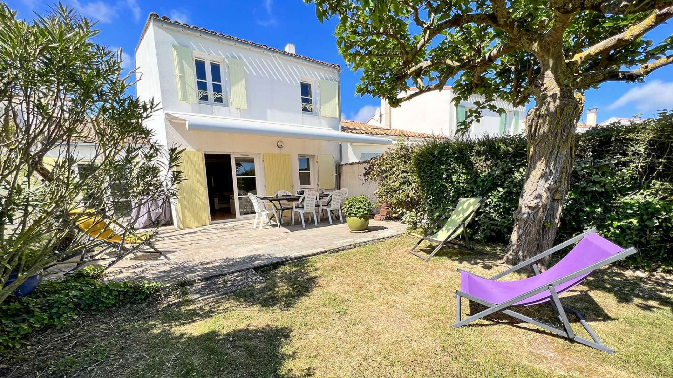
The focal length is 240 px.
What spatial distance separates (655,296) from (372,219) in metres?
6.45

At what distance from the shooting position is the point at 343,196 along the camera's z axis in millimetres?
8664

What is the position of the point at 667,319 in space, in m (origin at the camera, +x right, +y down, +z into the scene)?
(3.72, 1.47, 2.66)

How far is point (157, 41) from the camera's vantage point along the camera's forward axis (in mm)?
7035

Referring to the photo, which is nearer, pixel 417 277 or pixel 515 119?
pixel 417 277

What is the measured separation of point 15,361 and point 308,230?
5438 millimetres

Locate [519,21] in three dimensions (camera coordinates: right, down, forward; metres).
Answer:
(2.90, -2.66, 3.75)

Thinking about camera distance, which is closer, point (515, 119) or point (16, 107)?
point (16, 107)

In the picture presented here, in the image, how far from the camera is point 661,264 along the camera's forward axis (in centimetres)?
371

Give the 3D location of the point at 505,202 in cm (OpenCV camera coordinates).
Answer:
(357, 29, 500)

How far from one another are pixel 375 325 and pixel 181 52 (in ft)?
29.8

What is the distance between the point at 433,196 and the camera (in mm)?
6238

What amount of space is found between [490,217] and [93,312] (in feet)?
22.9

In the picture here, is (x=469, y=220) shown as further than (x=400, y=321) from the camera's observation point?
Yes

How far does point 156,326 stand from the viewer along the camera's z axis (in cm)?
279

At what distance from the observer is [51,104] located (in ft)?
8.54

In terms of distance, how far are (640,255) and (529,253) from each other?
5.30 ft

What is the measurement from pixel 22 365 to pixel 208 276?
74.8 inches

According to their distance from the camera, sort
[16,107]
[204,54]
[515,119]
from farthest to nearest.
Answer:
[515,119]
[204,54]
[16,107]

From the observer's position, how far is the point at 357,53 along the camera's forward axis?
4.39 m

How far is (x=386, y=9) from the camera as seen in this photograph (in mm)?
2418

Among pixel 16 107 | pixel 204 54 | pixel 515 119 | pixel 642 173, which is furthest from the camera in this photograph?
pixel 515 119

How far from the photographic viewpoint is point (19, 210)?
237cm
